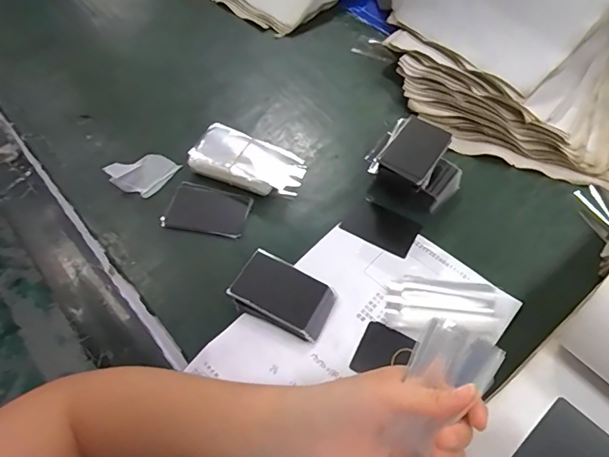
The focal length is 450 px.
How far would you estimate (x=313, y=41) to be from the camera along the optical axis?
0.73 meters

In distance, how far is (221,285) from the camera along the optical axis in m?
0.47

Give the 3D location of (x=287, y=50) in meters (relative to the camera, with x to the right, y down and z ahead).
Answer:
(-0.025, -0.278, 0.711)

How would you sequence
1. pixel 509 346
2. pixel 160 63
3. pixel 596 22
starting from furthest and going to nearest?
pixel 160 63
pixel 596 22
pixel 509 346

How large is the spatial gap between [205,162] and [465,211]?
313mm

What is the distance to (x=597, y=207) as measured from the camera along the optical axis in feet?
1.76

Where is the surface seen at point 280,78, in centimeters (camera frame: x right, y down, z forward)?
(-3.3, -21.4, 65.1)

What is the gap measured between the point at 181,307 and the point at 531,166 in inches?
18.12

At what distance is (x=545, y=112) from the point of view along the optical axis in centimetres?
57.8

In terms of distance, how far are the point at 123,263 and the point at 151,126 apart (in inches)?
7.59

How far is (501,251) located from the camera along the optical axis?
0.50m

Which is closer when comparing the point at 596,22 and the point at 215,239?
the point at 215,239

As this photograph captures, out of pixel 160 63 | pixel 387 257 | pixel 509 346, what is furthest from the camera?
pixel 160 63

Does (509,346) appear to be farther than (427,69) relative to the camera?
No

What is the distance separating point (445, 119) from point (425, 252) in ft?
0.68

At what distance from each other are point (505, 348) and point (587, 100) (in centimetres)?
39.7

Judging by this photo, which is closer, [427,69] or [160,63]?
[427,69]

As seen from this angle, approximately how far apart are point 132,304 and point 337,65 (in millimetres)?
452

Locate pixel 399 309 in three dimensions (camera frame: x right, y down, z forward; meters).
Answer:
(0.097, 0.082, 0.455)

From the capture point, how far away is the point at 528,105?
58.1cm

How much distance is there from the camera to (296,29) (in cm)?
73.4

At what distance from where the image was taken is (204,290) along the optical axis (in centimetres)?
47.1

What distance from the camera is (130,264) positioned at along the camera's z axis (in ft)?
1.61
